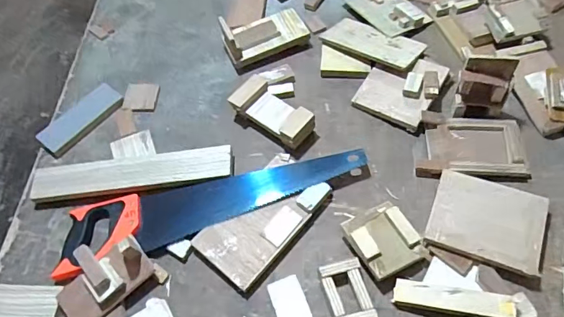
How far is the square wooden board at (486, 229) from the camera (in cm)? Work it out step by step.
Edges: (432, 204), (544, 238)
True span ≈ 17.8 cm
Apparent span = sqrt((544 - 432)^2 + (238 - 204)^2) = 117 px
Focal length ≈ 440 px
Depth = focal length * true span / apparent span = 440 * 17.8 / 117 = 66.9 cm
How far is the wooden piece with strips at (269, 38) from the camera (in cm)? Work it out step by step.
Edges: (224, 45), (300, 17)
True span ≈ 16.7 cm
Apparent span = sqrt((300 - 224)^2 + (45 - 17)^2) = 81 px
Depth = focal length * true span / apparent span = 440 * 16.7 / 81 = 90.7 cm
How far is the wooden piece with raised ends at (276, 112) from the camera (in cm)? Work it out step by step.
Edges: (239, 86), (308, 136)
True span ≈ 15.8 cm
Apparent span = sqrt((308 - 239)^2 + (136 - 86)^2) = 85 px
Depth = focal length * true span / apparent span = 440 * 15.8 / 85 = 81.8 cm
